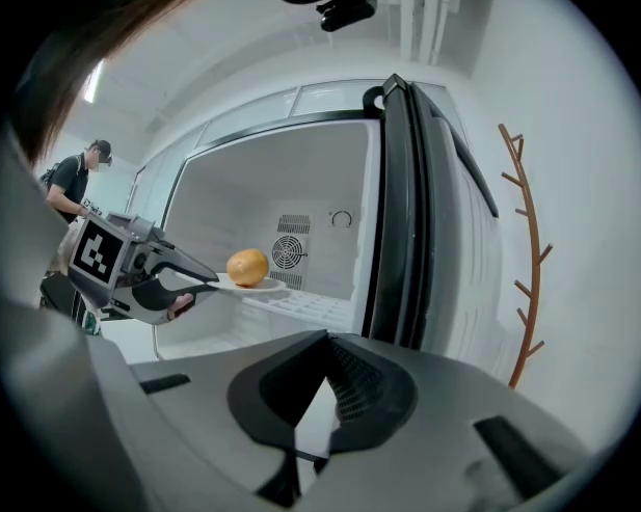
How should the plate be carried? Keep it level and move slowly
Which object has the greater depth, the spot at (207, 245) or the food at (248, 266)? the spot at (207, 245)
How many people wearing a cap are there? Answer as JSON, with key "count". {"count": 1}
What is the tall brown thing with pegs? A wall-mounted coat rack
